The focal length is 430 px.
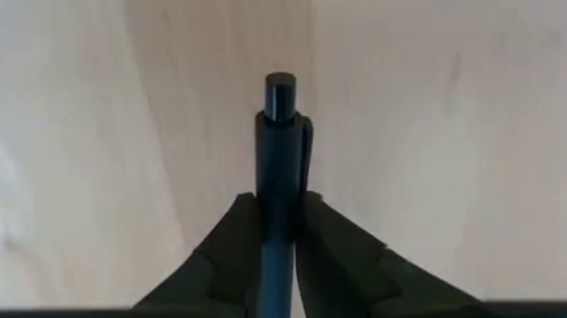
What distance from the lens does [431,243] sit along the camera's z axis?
0.489 ft

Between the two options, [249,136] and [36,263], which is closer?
[249,136]

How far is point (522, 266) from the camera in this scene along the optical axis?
0.507 ft

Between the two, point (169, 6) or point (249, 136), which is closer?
point (169, 6)

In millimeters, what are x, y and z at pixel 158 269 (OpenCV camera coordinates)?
(-46, 40, 156)

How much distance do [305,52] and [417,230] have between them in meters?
0.071

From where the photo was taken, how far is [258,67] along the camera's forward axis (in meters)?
0.115

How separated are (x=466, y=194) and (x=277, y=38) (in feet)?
0.248

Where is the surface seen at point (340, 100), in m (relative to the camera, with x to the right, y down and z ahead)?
(0.015, -0.016, 0.121)

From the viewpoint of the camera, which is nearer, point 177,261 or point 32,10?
point 32,10

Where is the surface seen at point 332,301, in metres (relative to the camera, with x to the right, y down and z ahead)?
(0.009, 0.026, 0.082)

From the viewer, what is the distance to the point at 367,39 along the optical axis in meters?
0.111

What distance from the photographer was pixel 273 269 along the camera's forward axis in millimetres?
101

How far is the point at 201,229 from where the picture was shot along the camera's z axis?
14.6cm

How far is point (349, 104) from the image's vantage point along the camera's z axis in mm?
121

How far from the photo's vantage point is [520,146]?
0.129m

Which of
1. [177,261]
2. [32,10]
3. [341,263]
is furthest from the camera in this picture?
[177,261]

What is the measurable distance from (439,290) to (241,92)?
0.073 m

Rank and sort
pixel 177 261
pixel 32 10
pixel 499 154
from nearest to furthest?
pixel 32 10, pixel 499 154, pixel 177 261

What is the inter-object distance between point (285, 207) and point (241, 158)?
37 millimetres

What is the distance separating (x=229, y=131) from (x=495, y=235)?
9.2 cm

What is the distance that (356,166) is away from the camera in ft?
0.434

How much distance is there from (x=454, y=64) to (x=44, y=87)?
0.112 meters
